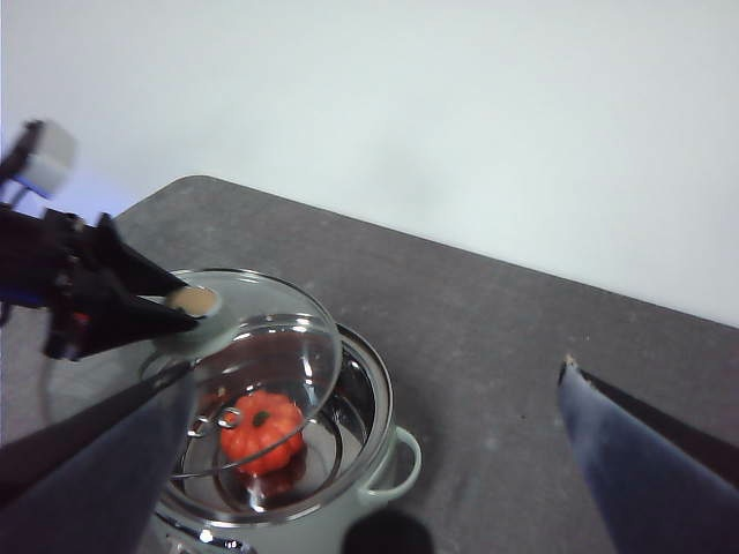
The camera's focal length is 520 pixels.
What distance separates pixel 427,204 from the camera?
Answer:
881 mm
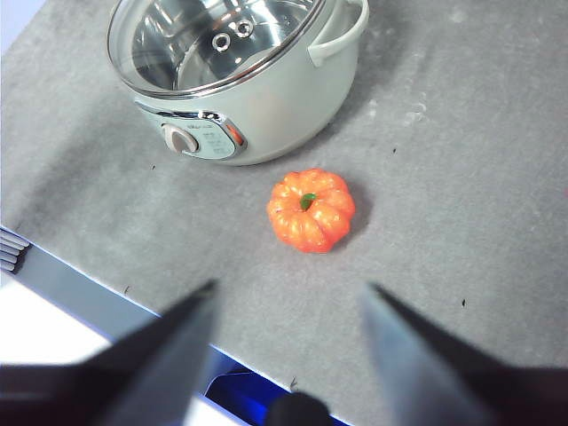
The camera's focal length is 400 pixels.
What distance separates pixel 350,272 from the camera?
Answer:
379 mm
